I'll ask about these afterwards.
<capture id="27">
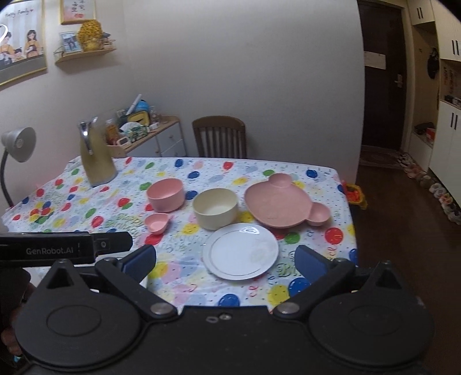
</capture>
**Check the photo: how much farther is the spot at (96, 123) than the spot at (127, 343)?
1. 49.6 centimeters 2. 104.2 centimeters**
2

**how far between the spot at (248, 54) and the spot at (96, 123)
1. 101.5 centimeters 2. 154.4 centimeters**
1

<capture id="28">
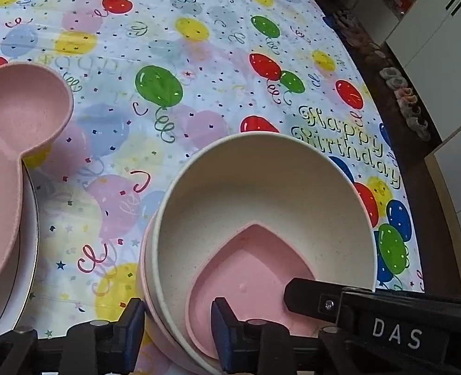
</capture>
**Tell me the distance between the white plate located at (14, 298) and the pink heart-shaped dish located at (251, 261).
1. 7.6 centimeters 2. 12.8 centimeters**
2

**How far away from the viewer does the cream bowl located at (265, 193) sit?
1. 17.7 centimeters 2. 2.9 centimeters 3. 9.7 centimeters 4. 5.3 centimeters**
1

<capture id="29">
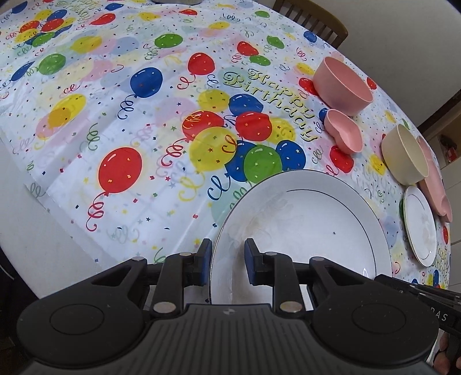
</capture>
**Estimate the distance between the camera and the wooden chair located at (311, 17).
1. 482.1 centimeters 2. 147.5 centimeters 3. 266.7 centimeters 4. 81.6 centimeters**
4

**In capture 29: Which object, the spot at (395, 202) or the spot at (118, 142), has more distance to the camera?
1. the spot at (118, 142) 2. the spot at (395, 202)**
2

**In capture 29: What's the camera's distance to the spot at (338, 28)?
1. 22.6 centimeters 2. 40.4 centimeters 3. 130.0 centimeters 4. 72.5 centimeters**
4

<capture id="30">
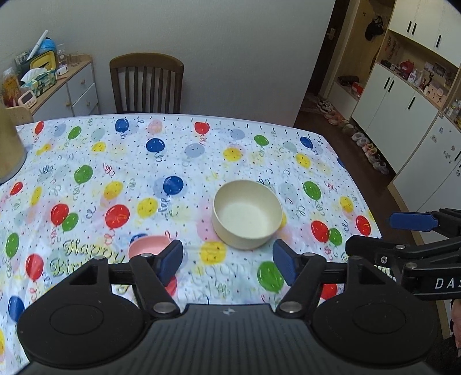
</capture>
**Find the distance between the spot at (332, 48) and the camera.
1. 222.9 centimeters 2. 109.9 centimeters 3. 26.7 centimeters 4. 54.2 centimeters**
1

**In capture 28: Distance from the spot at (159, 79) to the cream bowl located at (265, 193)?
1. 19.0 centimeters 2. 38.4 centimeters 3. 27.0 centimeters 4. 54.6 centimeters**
1

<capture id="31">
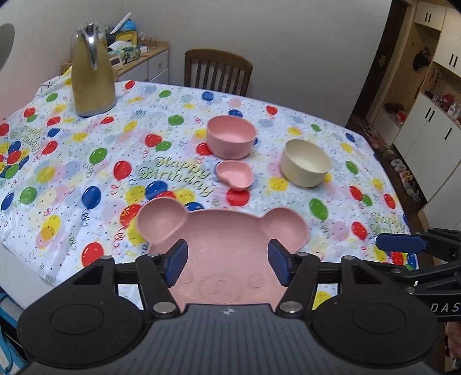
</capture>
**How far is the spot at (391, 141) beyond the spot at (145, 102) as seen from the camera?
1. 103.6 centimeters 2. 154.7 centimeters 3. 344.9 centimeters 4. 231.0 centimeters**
2

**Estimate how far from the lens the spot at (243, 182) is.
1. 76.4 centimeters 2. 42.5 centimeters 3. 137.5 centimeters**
2

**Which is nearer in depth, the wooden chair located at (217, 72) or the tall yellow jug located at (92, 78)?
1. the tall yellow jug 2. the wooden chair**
1

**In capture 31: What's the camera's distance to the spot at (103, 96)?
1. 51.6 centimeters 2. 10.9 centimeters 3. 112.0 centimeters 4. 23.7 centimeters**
1

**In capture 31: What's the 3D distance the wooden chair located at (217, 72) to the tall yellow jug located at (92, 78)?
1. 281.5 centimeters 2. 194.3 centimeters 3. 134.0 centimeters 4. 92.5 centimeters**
4

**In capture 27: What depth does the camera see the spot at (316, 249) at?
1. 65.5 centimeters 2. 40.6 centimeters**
2

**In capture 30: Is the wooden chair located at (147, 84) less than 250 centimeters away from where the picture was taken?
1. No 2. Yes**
2

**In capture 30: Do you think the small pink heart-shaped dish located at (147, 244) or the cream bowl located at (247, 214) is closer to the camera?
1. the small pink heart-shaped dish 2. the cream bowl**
1

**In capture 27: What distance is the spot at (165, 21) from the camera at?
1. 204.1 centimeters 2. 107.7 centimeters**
2

